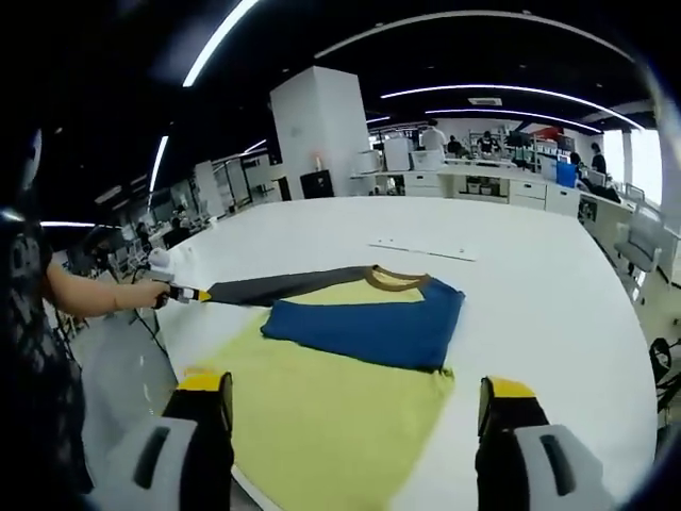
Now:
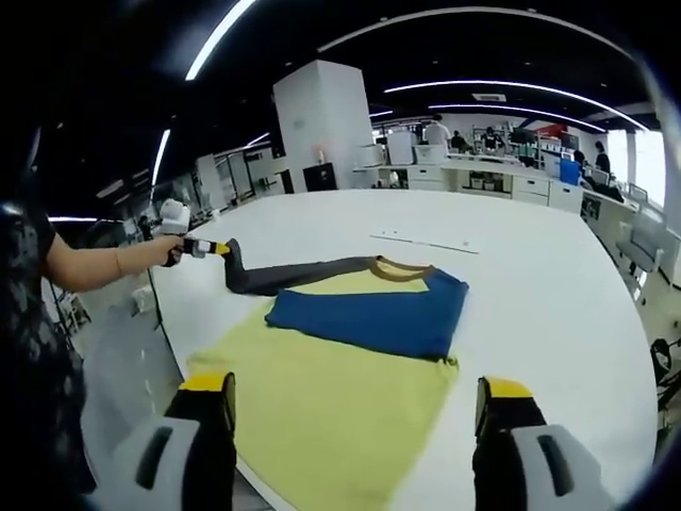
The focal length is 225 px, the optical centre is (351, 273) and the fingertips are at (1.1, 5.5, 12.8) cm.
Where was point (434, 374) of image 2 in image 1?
[429, 385]
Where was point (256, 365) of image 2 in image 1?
[253, 376]
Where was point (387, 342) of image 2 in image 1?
[383, 353]
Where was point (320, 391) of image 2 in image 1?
[316, 403]
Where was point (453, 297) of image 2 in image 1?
[449, 307]
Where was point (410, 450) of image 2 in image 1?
[406, 459]
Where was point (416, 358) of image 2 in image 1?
[411, 369]
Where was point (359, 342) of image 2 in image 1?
[354, 353]
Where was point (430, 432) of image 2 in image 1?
[426, 442]
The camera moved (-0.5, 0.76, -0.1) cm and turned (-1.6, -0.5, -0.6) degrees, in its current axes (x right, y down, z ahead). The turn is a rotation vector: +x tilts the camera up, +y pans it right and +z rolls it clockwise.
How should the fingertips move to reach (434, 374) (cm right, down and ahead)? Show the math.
In image 1: (429, 385)
Lens distortion: too large to triangulate
Depth ≈ 24.2 cm
Right of the camera ≈ 10.1 cm
Down from the camera ≈ 12.3 cm
Offset = (right, down, depth) - fingertips = (10.1, 12.3, 24.2) - (1.1, 5.5, 12.8) = (9.0, 6.8, 11.4) cm
If I closed now, would that point be between the fingertips? no
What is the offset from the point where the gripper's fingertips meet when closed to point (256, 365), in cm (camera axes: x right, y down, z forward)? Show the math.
In image 1: (253, 376)
Lens distortion: too large to triangulate
Depth ≈ 29.5 cm
Right of the camera ≈ -14.2 cm
Down from the camera ≈ 13.8 cm
Offset = (right, down, depth) - fingertips = (-14.2, 13.8, 29.5) - (1.1, 5.5, 12.8) = (-15.3, 8.3, 16.7) cm
If I closed now, would that point be between the fingertips? no
